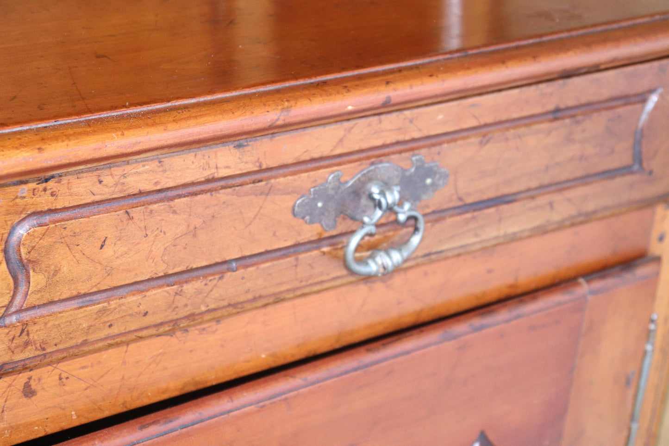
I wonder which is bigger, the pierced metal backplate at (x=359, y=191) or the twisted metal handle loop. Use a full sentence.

Size-wise, of the pierced metal backplate at (x=359, y=191) and the twisted metal handle loop, the bigger one is the pierced metal backplate.

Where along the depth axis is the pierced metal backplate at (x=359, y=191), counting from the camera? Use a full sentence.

The pierced metal backplate at (x=359, y=191) is at a depth of 511 millimetres.

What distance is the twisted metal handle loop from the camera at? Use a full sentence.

The range from the camera to the twisted metal handle loop is 512 millimetres.

